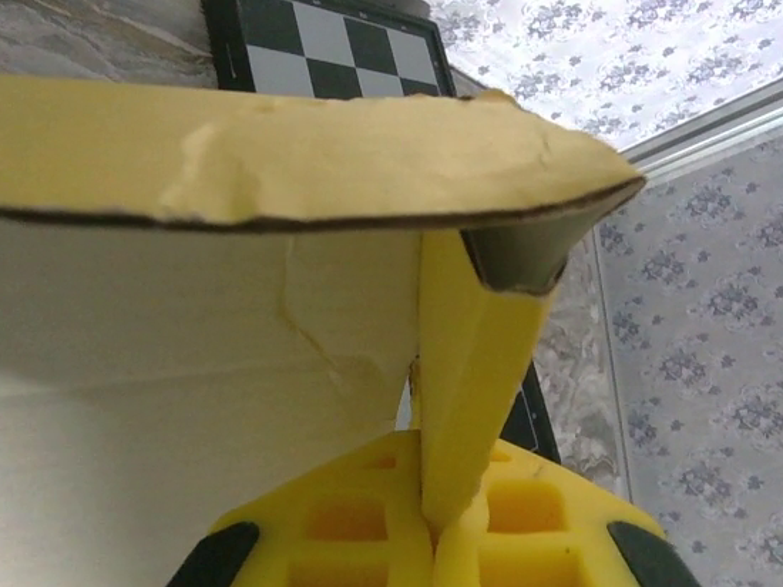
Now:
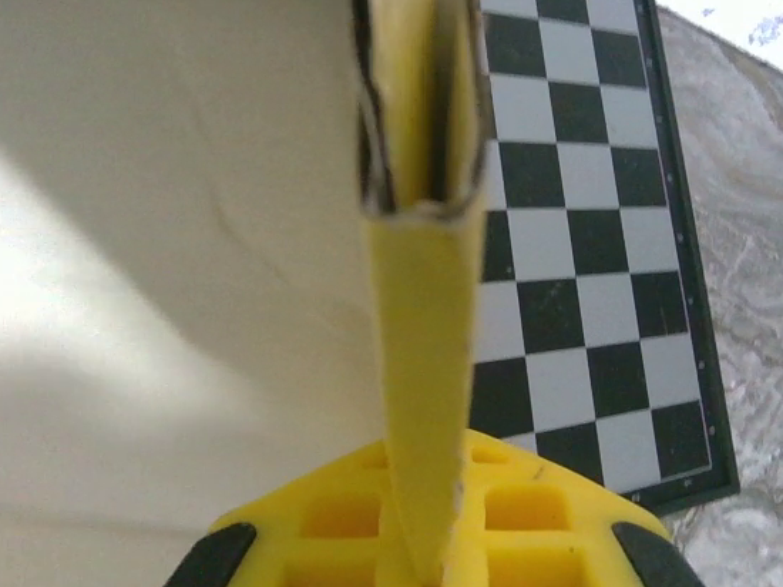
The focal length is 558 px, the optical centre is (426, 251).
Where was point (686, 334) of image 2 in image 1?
hidden
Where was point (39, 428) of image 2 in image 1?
out of view
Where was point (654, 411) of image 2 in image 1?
hidden
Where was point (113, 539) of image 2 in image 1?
out of view
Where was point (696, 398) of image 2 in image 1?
[519, 389]
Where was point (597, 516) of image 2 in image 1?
on the gripper
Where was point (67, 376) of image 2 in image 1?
out of view
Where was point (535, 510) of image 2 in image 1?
on the gripper
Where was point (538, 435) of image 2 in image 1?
hidden
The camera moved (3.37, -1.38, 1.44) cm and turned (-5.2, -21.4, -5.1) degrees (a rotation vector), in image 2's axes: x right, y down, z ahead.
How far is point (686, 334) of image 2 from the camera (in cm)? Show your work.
Match in image 1: hidden, so can't triangulate
Depth ≈ 34.0 cm
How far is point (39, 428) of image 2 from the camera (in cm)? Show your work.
Match in image 1: out of view, so can't triangulate
Depth ≈ 17.8 cm
